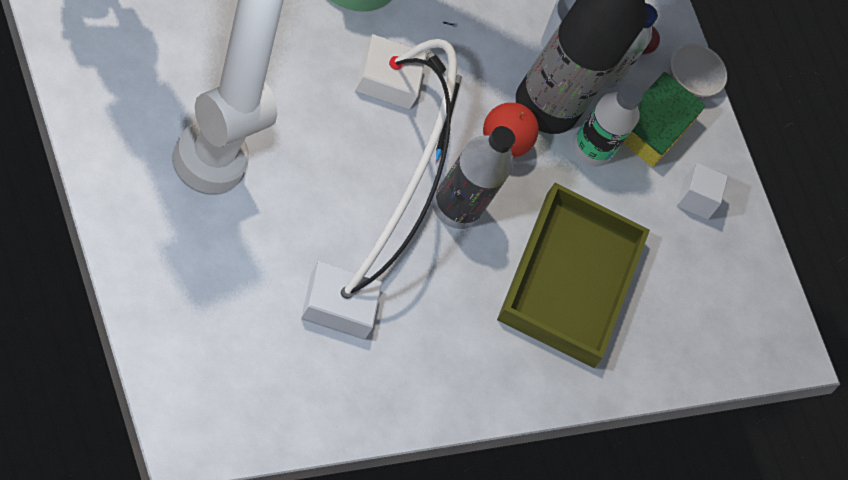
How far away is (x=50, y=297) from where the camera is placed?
458.9cm

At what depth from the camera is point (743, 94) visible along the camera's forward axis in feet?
16.966

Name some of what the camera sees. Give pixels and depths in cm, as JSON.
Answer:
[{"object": "sponge", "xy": [662, 118], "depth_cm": 423.2}, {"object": "tray", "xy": [574, 275], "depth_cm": 411.1}]

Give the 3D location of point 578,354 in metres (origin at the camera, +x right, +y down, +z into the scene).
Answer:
(0.190, 0.141, 4.044)

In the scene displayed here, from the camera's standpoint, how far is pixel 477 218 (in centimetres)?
408.3

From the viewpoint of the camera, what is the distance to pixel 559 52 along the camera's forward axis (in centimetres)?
409.0

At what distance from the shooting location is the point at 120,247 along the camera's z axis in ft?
12.858

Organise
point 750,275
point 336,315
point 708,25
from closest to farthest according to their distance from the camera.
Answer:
point 336,315 < point 750,275 < point 708,25

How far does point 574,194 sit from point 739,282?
246 millimetres

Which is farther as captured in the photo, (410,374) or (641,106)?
(641,106)

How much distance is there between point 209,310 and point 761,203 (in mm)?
786

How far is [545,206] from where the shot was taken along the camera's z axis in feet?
13.503

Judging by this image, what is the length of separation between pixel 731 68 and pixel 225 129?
4.938 ft

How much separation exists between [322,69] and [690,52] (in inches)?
20.35

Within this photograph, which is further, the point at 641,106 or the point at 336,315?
the point at 641,106

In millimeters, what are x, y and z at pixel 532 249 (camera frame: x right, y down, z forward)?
(134, 12, 4078)

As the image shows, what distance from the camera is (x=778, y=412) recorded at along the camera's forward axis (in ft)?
16.069

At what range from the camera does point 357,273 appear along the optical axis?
12.947 feet
